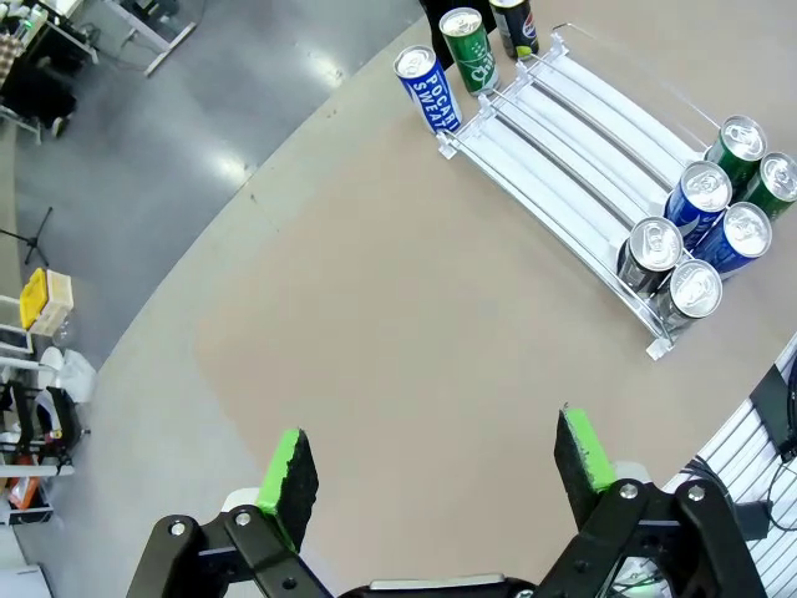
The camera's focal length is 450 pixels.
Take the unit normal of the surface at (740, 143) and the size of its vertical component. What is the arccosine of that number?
2°
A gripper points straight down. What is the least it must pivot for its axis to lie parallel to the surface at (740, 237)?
89°
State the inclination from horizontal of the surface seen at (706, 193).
3°
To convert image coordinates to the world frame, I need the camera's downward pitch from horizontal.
67°
